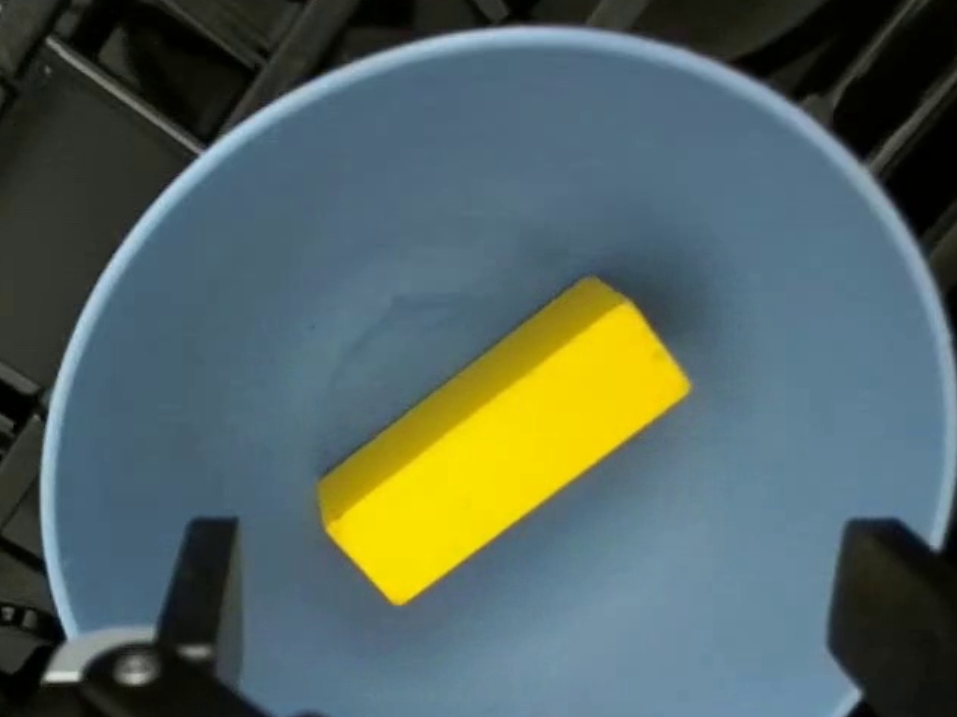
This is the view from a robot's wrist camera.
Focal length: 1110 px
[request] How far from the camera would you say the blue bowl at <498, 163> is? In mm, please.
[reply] 219mm
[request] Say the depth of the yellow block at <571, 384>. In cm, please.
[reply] 23.5cm
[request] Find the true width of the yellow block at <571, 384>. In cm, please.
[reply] 3.4cm
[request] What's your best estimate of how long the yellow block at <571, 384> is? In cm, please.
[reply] 8.0cm
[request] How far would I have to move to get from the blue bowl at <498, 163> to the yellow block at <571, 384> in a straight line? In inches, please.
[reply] 2.0in
